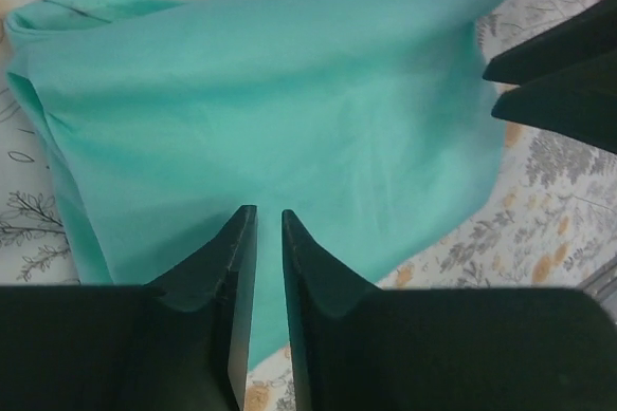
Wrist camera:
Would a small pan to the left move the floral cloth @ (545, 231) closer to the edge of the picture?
Yes
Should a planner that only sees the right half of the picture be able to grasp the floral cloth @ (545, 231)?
Yes
